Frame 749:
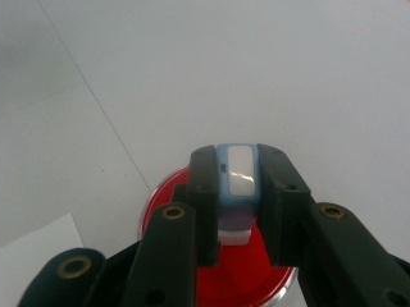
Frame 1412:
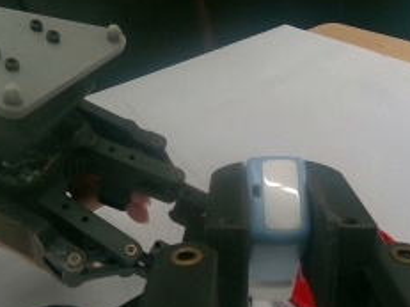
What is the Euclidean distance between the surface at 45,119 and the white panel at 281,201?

3.9 inches

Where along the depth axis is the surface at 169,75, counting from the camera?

20.7 inches

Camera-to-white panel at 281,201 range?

3.5 inches

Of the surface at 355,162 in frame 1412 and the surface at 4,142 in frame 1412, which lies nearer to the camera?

the surface at 4,142 in frame 1412

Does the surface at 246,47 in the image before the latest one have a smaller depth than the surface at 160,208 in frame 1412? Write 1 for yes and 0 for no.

1

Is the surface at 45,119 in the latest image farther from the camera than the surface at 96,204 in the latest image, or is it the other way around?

the surface at 96,204 in the latest image

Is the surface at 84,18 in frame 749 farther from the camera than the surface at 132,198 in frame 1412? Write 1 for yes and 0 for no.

1

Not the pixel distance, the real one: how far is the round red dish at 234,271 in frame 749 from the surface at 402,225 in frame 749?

3.8 inches

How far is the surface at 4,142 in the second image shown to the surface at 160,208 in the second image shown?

6.8 inches

